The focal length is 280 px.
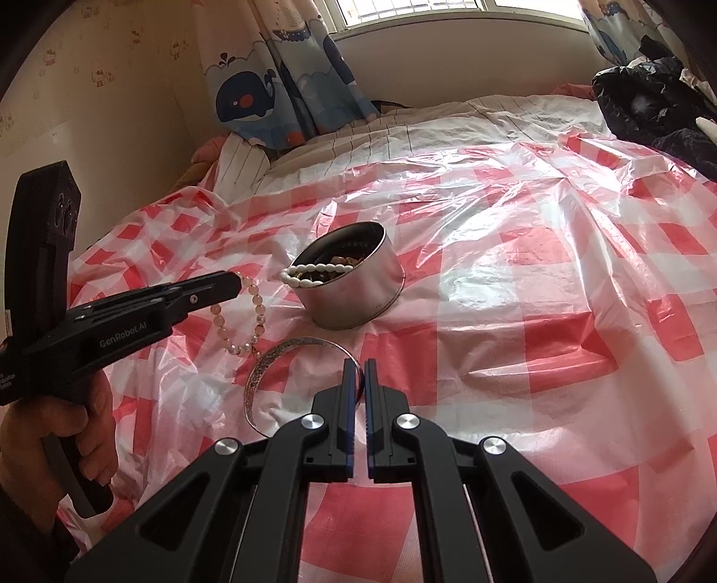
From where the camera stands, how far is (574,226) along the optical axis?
0.615 ft

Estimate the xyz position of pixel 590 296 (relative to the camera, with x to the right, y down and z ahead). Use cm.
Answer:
(15.7, -0.3, 14.0)

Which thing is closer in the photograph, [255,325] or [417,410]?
[417,410]

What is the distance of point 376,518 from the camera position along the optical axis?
10.9cm

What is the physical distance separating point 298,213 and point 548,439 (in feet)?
1.51

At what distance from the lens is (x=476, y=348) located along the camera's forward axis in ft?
0.52

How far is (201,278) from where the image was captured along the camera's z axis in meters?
0.15

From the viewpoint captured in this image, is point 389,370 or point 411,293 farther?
point 411,293

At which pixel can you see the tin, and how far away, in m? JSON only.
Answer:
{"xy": [350, 282], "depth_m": 0.208}

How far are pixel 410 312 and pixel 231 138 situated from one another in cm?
87.6

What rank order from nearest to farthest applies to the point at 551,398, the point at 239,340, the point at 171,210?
the point at 551,398
the point at 239,340
the point at 171,210

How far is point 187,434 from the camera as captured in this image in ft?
0.57

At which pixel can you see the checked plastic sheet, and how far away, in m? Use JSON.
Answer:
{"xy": [537, 292], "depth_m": 0.166}

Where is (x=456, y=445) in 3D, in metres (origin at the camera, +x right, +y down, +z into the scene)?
(0.029, 0.044, 0.071)

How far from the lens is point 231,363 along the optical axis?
0.23 meters

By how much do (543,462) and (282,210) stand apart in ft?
1.77

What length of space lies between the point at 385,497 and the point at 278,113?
3.393ft

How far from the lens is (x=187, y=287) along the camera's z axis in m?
0.14

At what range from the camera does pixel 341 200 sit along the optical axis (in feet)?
1.35

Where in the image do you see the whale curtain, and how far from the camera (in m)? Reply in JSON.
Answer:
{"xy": [251, 98], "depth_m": 0.747}
